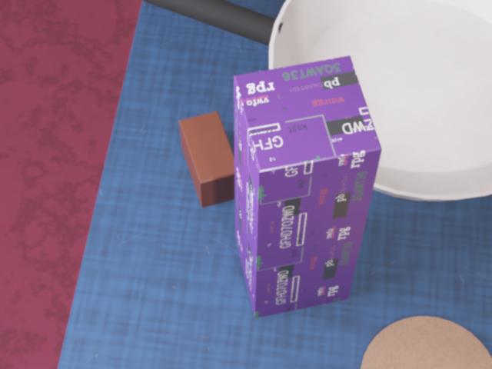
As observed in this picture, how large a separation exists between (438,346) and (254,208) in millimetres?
191

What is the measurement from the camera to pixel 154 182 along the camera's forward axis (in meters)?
0.758

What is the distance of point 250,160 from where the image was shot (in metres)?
0.558

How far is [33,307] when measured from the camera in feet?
5.461

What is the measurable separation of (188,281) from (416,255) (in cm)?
16.4

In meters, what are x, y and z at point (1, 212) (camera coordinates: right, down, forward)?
(-0.422, 0.048, 1.753)

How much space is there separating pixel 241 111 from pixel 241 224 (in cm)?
13.7

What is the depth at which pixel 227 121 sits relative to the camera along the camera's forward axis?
78.6cm

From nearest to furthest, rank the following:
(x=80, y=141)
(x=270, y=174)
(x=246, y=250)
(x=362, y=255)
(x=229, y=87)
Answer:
(x=270, y=174), (x=246, y=250), (x=362, y=255), (x=229, y=87), (x=80, y=141)

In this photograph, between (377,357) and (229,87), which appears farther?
(229,87)

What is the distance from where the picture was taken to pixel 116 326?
0.701m

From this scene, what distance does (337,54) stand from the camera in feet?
2.670

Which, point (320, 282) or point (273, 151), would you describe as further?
point (320, 282)

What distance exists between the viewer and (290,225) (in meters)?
0.593

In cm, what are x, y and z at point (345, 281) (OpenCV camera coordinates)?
(6.7, 6.5, 68.3)

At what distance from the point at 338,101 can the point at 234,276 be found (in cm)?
20.7

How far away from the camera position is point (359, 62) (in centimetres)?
81.0
